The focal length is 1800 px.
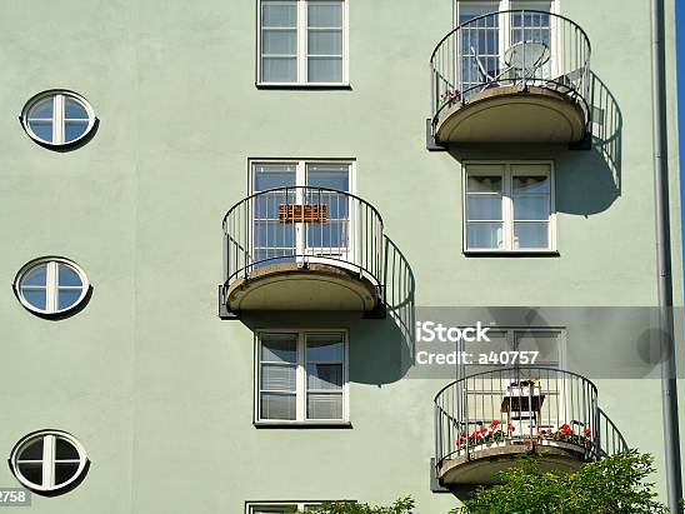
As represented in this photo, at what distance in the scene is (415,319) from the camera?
27.5 m

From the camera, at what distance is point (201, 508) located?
2632cm

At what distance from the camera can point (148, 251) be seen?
27640 mm

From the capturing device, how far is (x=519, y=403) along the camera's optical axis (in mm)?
26280

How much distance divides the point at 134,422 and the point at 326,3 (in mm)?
7491

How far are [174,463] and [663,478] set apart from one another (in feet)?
23.7

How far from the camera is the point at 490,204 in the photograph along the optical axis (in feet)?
92.6

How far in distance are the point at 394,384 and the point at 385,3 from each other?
20.7ft

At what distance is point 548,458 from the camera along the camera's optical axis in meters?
25.5

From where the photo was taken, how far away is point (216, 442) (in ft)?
87.5

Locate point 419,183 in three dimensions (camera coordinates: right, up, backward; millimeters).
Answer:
(1199, 1151, -28148)

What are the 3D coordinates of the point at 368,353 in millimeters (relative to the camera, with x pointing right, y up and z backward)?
(388, -1456, -27299)

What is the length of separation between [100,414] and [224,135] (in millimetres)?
4815

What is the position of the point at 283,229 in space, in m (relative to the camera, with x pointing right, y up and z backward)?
(-0.91, 0.42, -27.70)

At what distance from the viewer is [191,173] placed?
28097 mm

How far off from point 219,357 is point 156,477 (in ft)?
6.75

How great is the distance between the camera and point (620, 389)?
88.9 ft

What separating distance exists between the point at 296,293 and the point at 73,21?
234 inches
